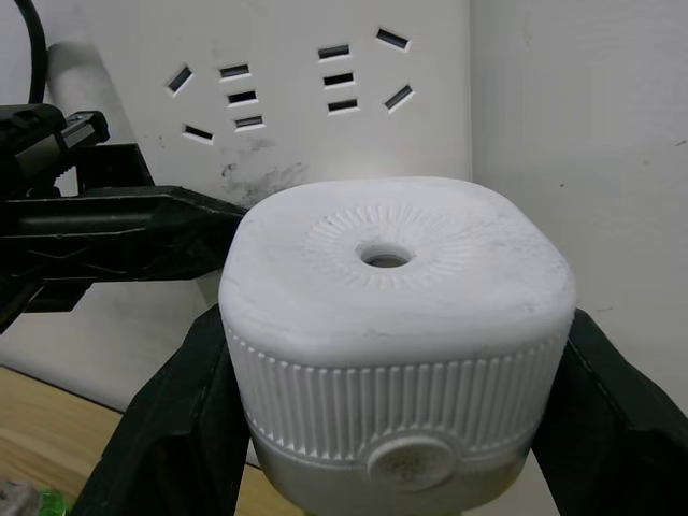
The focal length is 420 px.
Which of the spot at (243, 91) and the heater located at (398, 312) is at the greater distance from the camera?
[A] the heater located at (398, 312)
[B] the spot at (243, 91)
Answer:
B
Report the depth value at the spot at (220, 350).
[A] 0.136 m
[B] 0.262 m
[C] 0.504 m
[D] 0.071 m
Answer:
D
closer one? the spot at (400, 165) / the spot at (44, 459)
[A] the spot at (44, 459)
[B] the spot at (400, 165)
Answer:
B
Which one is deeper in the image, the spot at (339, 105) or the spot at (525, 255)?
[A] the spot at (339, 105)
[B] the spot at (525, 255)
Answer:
A
